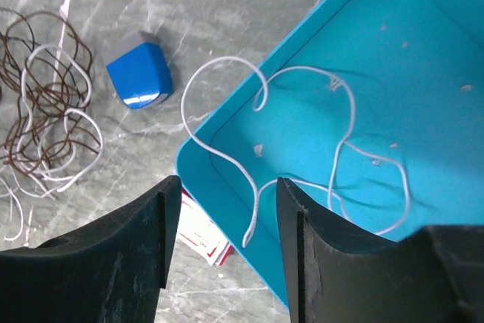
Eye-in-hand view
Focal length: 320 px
1. Would the centre of the photo get closer to the small blue block seen at [136, 62] if the small blue block seen at [136, 62] were nudged slightly leftward?
no
2. To turn away from the teal tray seen at [441, 63], should the wrist camera pan left or right?
left
3. Would a person facing the camera need to reach to their right to get the teal tray seen at [441, 63]?
no
